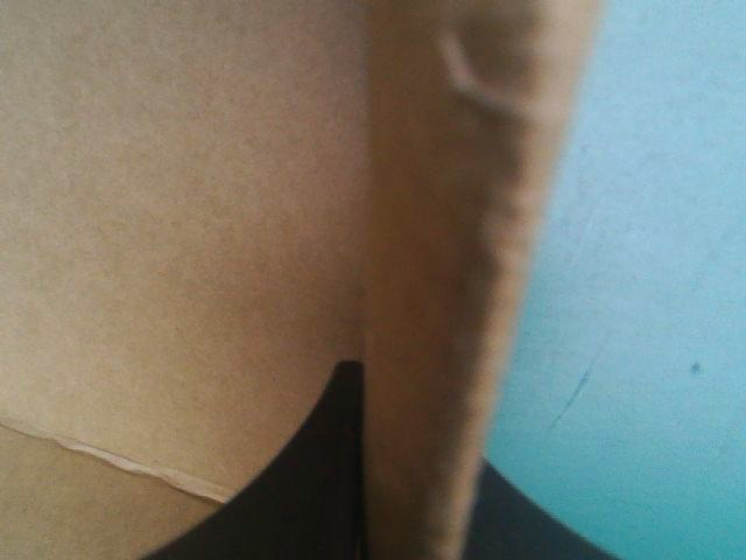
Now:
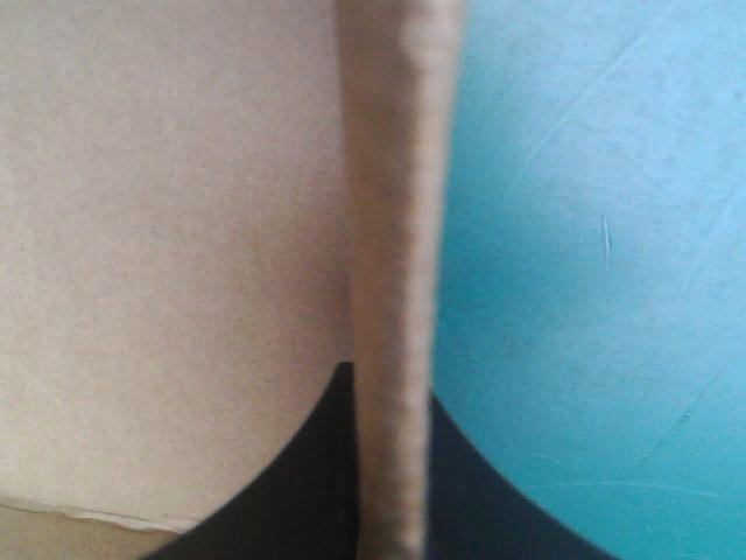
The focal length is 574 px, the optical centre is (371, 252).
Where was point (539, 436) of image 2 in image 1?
[499, 411]
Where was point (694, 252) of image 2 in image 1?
[592, 260]
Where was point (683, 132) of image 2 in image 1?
[573, 177]
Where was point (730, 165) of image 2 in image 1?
[607, 197]
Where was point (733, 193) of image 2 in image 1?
[613, 216]
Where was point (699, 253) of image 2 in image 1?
[596, 260]
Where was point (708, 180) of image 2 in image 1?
[594, 208]
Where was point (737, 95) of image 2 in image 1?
[605, 150]
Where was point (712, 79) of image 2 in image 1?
[587, 141]
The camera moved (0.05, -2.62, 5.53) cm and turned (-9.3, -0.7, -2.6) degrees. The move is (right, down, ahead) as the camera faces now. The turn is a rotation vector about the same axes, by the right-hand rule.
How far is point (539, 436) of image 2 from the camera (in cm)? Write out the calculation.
In image 1: (499, 411)
Lens distortion: small
Without the rotation = (499, 411) rotated by (9.3, 0.7, 2.6) degrees = (497, 320)
Shift in y = 320 - 436 = -116 px
Pixels from centre = 320 - 252 = 68 px
Depth = (focal length × move down - pixels from centre × move ahead) / shift = (574 × (-2.62) - 68 × 5.53) / (-116) = (-1503.88 - 376.04) / (-116) = -1879.92 / (-116) = 16.2 cm
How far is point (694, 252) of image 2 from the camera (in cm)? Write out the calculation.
In image 1: (592, 260)
Lens distortion: small
Without the rotation = (592, 260) rotated by (9.3, 0.7, 2.6) degrees = (604, 176)
Shift in x = 604 - 694 = -90 px
Pixels from centre = 604 - 371 = 233 px
Depth = (focal length × move right - pixels from centre × move ahead) / shift = (574 × 0.05 - 233 × 5.53) / (-90) = (28.7 - 1288.49) / (-90) = -1259.79 / (-90) = 14.0 cm
